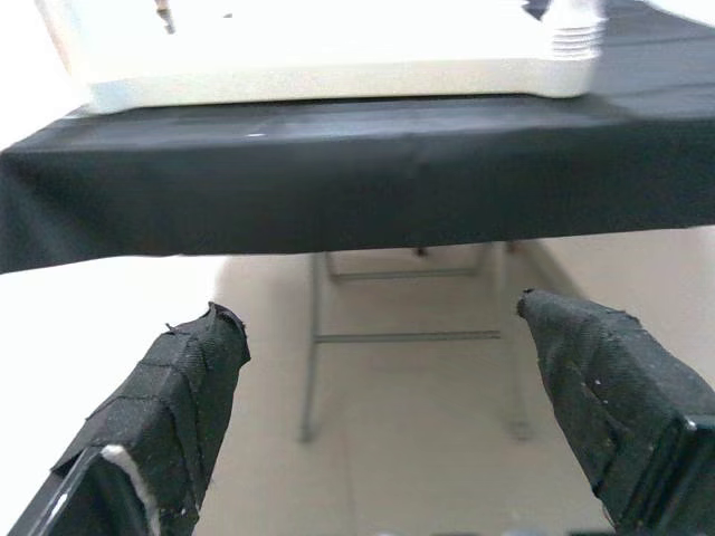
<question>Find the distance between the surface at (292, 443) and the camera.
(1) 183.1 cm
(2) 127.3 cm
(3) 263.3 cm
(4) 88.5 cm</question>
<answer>(4) 88.5 cm</answer>
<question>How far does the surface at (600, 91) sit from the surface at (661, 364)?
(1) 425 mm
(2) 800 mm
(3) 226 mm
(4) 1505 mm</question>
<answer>(1) 425 mm</answer>
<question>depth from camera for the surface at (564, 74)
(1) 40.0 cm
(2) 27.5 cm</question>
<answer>(1) 40.0 cm</answer>
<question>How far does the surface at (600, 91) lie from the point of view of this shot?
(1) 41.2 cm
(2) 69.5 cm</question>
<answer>(1) 41.2 cm</answer>
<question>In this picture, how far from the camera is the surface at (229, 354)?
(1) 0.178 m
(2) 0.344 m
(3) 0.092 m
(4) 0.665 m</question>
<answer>(3) 0.092 m</answer>
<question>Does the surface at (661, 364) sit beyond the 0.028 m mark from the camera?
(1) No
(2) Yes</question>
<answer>(2) Yes</answer>
